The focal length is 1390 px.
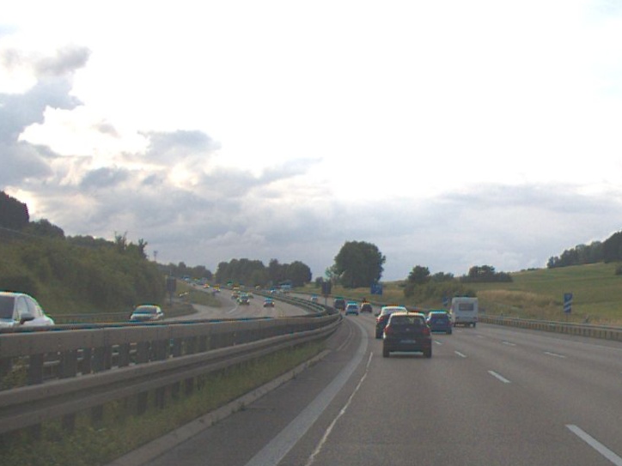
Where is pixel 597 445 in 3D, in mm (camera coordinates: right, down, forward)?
(3301, 2343, 15716)

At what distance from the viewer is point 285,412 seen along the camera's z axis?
2104 centimetres

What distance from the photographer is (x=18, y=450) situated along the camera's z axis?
1086cm

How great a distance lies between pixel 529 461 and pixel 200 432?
4577 millimetres

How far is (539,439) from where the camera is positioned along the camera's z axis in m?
16.4

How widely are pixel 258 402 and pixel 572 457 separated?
9.53 meters

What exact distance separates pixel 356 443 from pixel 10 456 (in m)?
5.19

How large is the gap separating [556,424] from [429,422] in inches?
69.2

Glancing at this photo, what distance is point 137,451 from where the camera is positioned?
14003 mm

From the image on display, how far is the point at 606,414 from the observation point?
20.5 meters

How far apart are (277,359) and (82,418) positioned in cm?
1683

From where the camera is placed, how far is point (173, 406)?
2035 cm

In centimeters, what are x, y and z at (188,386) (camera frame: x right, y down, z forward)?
(-196, 237, 2268)

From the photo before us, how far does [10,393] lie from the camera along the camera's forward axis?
10.9m

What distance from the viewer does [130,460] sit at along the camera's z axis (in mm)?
13351

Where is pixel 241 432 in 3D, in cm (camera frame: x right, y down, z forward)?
(-85, 235, 1722)

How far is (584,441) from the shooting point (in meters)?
16.2
